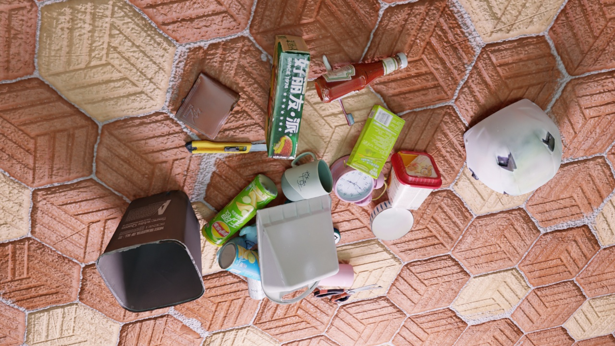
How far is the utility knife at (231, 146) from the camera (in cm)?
103.6
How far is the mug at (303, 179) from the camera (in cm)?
106.7
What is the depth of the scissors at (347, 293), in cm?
131.1
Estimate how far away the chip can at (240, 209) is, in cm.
110.6
